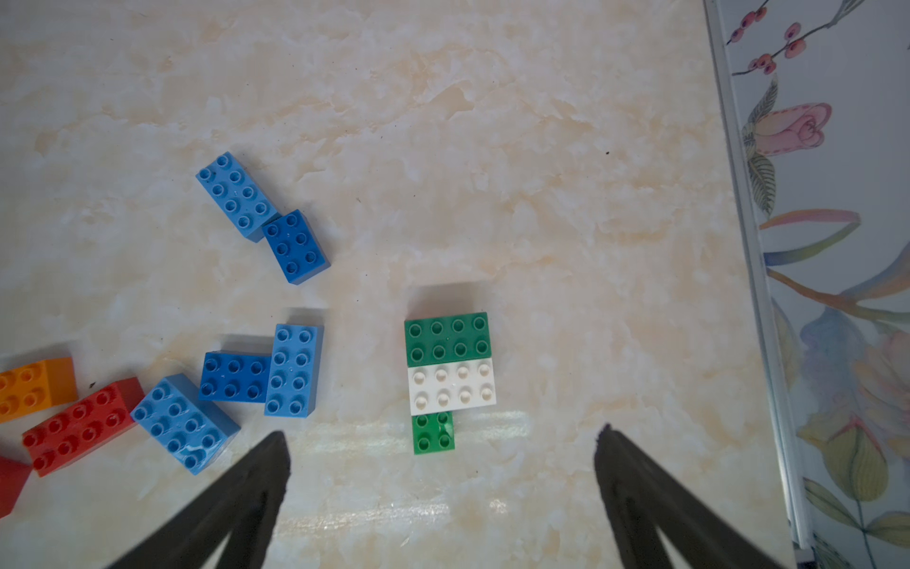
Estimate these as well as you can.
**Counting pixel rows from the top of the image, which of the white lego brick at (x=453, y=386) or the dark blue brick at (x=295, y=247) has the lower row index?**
the dark blue brick

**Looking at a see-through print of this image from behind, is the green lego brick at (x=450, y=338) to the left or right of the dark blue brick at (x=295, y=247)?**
left

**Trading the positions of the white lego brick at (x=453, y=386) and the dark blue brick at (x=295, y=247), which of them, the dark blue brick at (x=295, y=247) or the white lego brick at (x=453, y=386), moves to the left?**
the white lego brick

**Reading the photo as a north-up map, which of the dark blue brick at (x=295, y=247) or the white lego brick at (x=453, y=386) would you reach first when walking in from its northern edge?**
the dark blue brick

